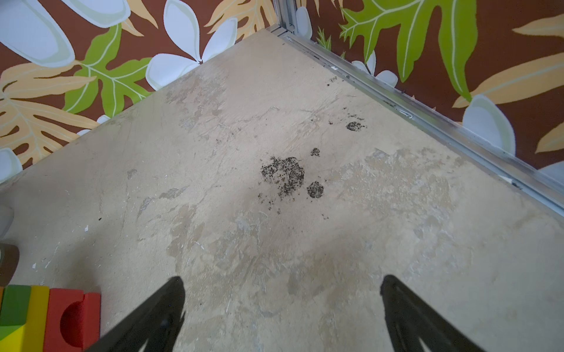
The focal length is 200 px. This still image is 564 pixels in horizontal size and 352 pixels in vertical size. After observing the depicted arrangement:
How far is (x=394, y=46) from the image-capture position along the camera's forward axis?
293mm

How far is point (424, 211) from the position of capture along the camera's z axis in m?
0.186

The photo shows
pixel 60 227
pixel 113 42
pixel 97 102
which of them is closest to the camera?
pixel 60 227

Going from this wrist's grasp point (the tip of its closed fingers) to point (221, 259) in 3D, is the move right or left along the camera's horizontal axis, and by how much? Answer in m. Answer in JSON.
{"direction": "left", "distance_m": 0.062}

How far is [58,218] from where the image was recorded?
0.290 meters

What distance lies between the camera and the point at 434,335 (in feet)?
0.203

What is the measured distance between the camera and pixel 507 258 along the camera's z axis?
156mm

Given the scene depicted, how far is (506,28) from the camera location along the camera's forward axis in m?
0.184

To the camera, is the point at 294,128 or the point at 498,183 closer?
the point at 498,183

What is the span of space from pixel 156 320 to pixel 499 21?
33.1 centimetres

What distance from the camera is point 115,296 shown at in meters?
0.212

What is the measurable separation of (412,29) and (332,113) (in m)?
0.142

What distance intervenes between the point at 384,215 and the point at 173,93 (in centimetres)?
41.4

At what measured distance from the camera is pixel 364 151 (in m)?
0.231

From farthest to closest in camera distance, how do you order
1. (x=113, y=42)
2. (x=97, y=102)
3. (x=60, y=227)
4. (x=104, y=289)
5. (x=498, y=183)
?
1. (x=97, y=102)
2. (x=113, y=42)
3. (x=60, y=227)
4. (x=104, y=289)
5. (x=498, y=183)

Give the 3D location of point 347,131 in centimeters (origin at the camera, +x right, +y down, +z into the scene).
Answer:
(8.2, -5.1, 25.0)

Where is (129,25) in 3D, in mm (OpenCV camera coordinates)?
(-273, -251, 357)

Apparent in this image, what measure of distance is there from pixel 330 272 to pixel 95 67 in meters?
0.508

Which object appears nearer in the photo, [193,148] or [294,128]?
[294,128]

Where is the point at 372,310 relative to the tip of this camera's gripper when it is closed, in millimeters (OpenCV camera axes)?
(74, 52, 65)

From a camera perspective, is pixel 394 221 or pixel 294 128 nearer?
pixel 394 221

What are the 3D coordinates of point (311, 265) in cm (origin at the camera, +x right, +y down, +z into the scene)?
(2.8, 7.9, 18.5)

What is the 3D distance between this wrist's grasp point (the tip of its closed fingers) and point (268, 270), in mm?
103

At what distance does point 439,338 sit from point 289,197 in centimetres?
16.9

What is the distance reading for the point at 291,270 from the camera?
18.6cm

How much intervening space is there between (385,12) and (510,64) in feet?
0.523

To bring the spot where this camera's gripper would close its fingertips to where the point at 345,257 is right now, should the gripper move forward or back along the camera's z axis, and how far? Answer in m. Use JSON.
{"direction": "forward", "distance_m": 0.087}
